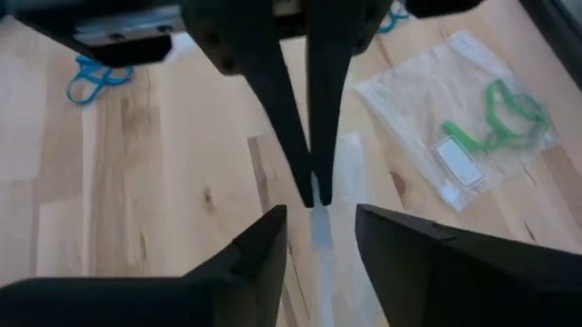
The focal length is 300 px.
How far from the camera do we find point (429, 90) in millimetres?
321

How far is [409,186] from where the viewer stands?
0.940 feet

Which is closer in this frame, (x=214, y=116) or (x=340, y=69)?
(x=340, y=69)

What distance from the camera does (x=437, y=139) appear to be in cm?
30.1

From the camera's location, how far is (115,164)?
31.0 centimetres

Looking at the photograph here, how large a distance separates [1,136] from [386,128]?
1.397ft

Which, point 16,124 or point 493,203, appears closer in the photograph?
point 493,203

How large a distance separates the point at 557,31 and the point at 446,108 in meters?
0.160

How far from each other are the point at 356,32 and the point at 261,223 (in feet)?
0.230

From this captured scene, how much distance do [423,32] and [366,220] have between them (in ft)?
1.100

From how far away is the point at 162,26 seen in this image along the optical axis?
11.9 cm

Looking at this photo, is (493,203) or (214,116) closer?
(493,203)

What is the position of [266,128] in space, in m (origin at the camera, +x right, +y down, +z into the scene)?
(-0.028, -0.040, 0.316)

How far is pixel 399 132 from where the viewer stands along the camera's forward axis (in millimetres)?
306

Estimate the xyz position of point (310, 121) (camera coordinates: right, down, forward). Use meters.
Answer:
(0.006, -0.016, 0.108)

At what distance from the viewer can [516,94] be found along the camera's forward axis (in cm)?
31.4

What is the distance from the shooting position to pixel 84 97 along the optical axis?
34.1 centimetres
